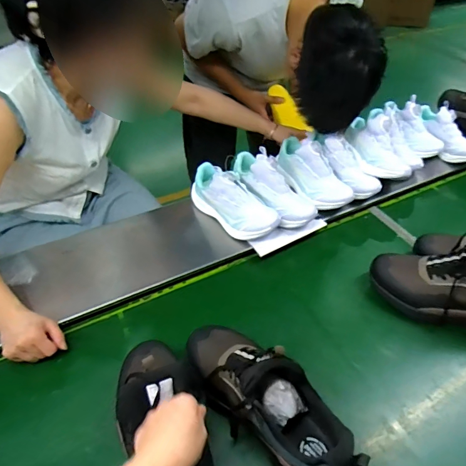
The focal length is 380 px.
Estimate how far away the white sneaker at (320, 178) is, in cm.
94.6
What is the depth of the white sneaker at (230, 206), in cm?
88.1
